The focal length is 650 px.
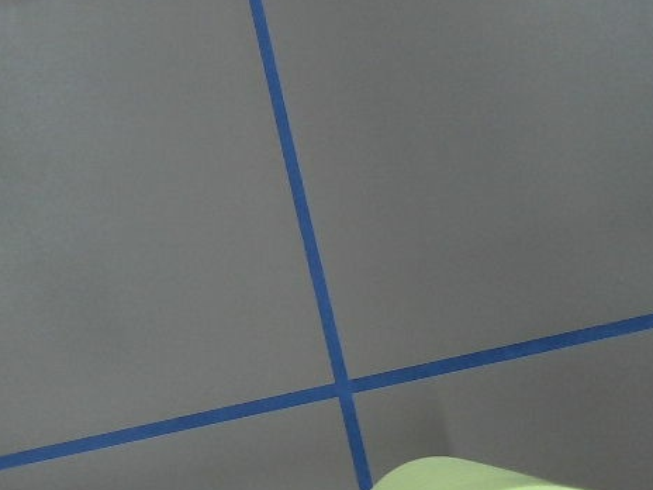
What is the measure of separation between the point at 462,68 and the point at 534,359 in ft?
0.730

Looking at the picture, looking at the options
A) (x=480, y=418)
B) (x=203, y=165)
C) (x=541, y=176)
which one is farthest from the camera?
(x=203, y=165)

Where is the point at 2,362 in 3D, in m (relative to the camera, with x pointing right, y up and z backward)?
(-0.251, -0.091, -0.498)

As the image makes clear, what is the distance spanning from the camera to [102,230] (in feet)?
1.675

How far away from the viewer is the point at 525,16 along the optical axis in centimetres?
50.6

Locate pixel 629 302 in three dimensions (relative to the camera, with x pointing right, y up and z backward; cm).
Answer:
(21.0, -4.0, -45.6)

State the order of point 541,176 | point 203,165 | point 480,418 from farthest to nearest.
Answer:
1. point 203,165
2. point 541,176
3. point 480,418

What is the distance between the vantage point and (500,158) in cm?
48.7

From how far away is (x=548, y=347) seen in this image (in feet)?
1.497

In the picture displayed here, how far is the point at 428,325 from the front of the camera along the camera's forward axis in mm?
468

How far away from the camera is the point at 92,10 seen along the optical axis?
1.804 ft

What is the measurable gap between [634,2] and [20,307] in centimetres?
52.1

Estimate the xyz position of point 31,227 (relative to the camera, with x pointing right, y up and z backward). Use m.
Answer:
(-0.234, 0.014, -0.518)

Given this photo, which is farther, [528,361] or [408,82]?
[408,82]

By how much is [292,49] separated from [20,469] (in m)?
0.383

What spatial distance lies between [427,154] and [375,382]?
173 mm

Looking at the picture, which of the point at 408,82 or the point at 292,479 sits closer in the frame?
the point at 292,479

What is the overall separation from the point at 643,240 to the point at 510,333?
0.373 ft

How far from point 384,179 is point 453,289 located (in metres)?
0.096

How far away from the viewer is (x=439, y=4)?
51.6 centimetres

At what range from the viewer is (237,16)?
1.751 ft

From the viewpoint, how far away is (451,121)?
0.496m

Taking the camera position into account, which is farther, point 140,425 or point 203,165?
point 203,165
